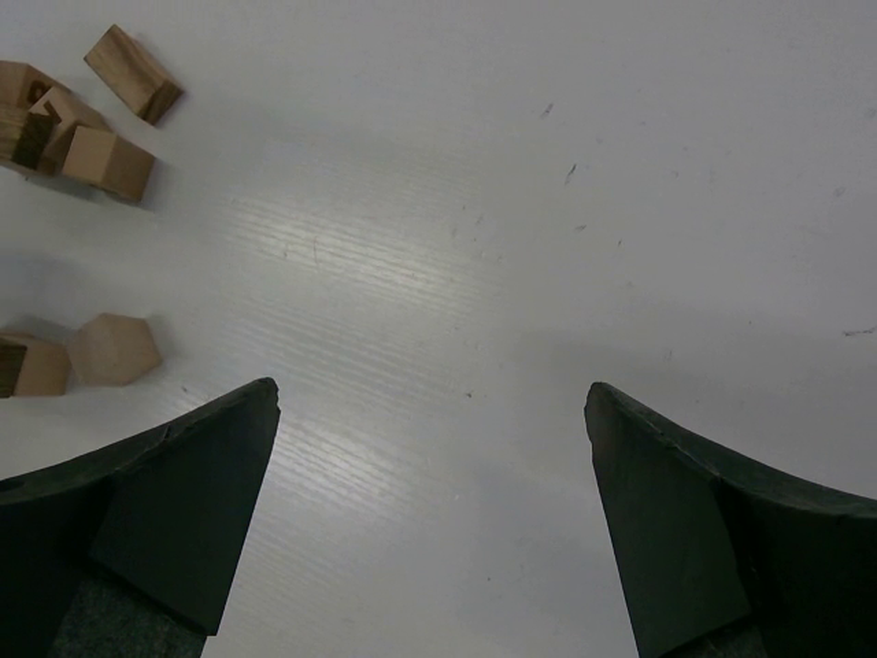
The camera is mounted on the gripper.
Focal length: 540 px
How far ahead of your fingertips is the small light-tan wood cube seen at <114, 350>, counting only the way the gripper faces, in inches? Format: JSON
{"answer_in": 3.5}
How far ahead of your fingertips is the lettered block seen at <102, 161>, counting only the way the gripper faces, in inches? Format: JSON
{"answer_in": 7.0}
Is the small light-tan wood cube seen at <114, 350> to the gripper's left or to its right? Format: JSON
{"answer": "left"}
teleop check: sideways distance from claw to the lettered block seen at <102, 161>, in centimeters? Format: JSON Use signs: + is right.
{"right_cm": -19.0}
